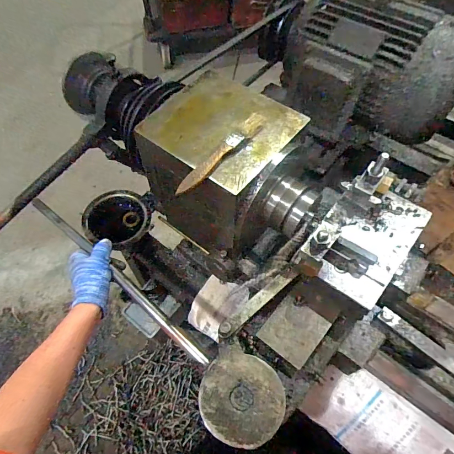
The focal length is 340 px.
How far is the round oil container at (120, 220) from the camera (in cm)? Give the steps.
Edges: (81, 219), (151, 219)
Real size parallel to the image plane: about 14.4 cm
Apparent size = 151 - 81 = 70 px
Distance = focal length * real size / apparent size = 340 * 14.4 / 70 = 69.9 cm
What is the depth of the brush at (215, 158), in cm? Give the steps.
Edges: (176, 196), (259, 126)
Real size parallel to the image plane: about 13.0 cm
Apparent size = sqrt((259 - 176)^2 + (196 - 126)^2) = 109 px
Distance = focal length * real size / apparent size = 340 * 13.0 / 109 = 40.6 cm
